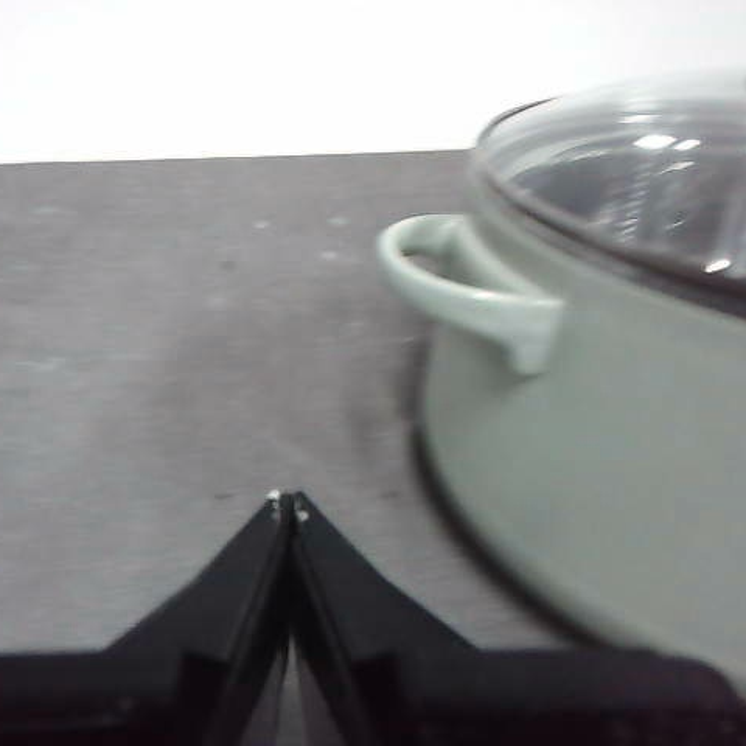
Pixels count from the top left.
Q: how much do i slide the jaws over and up or down so they're lined up on the lid
A: right: 16.6 centimetres; up: 4.5 centimetres
Q: From where this photo was taken, how far away is the lid?
A: 32.5 centimetres
Q: The gripper must shift which way to line up with the pot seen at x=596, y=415, left or right?
A: right
Q: What is the distance between the camera and the pot?
A: 20.0 centimetres
